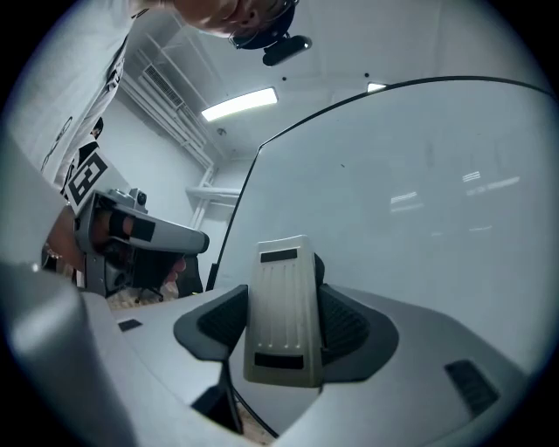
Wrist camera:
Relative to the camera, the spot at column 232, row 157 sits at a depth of 291 centimetres.
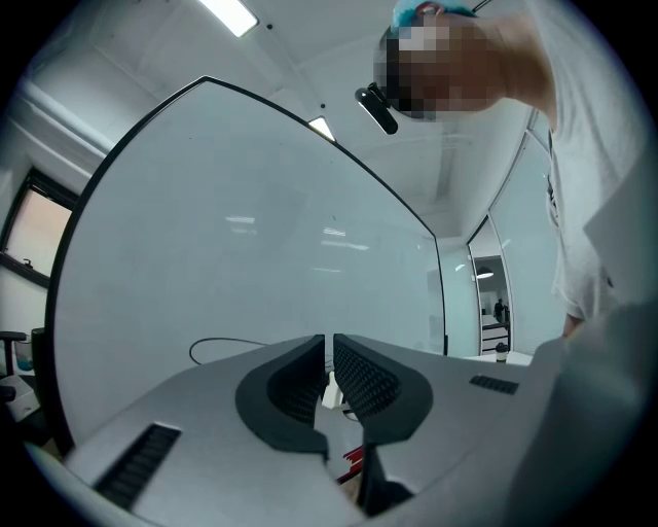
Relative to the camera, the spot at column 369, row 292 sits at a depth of 34 centimetres.
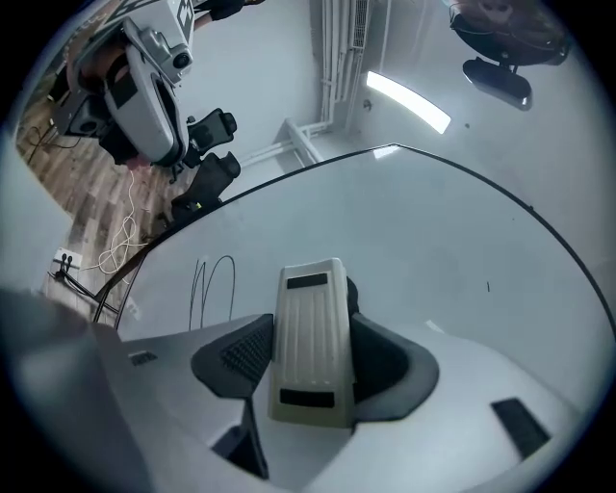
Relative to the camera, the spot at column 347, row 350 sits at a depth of 7 centimetres.
